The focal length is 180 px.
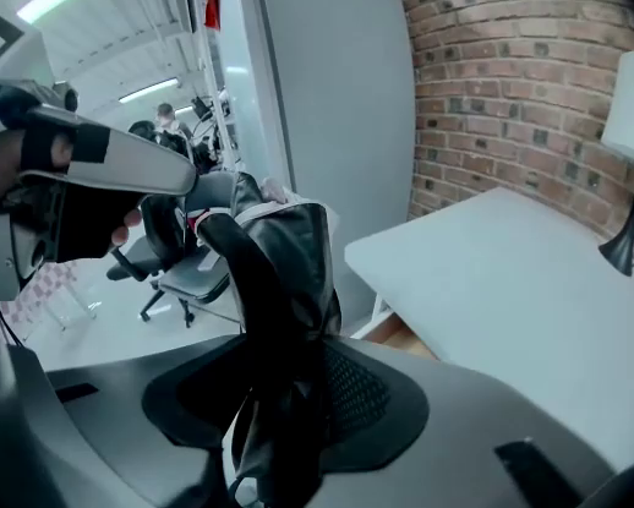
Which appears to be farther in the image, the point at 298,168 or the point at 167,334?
the point at 167,334

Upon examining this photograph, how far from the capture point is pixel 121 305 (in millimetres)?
1006

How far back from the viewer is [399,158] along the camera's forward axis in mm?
566

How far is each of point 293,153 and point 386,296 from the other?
0.380 metres

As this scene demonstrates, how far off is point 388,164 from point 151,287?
1.835 m

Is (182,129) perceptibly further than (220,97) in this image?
Yes

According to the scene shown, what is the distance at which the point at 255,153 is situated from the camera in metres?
0.474

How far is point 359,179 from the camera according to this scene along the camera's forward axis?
1.740ft

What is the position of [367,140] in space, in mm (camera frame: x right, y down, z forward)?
(156, -325, 476)

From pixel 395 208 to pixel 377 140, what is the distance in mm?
278

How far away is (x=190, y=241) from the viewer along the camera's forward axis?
92.5 centimetres

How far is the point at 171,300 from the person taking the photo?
1.076 meters

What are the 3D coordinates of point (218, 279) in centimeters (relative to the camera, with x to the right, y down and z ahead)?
(-40.4, 11.2, 69.0)

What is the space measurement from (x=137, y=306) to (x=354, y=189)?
5.562 ft

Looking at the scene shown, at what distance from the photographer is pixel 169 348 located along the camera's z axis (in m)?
0.813

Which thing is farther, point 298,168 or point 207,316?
point 207,316

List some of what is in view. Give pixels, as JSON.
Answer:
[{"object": "folded black umbrella", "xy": [275, 298]}]

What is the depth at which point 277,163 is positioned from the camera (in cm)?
39.1
